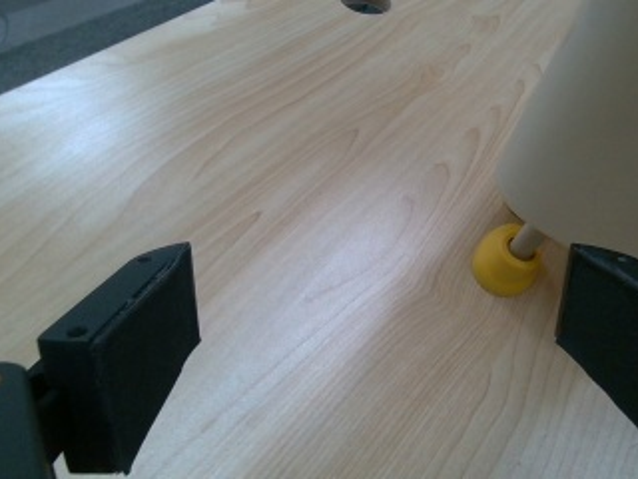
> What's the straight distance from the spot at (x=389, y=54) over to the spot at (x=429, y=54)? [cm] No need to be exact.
Close to 4 cm.
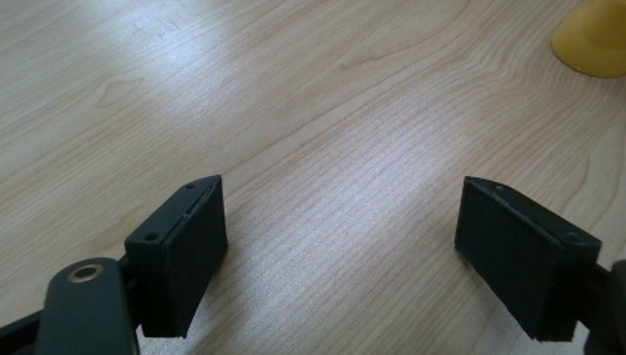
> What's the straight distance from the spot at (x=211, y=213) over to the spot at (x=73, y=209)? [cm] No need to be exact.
Close to 6 cm.
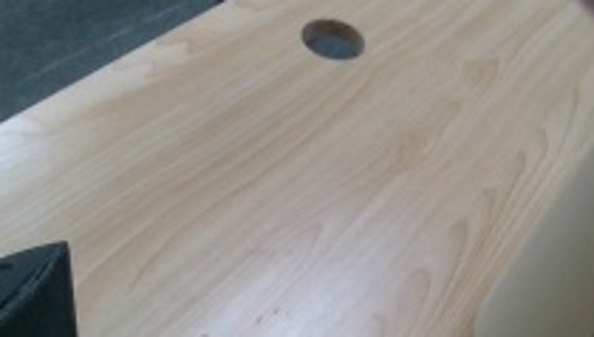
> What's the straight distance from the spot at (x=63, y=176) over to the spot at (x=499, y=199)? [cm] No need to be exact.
Close to 27 cm.
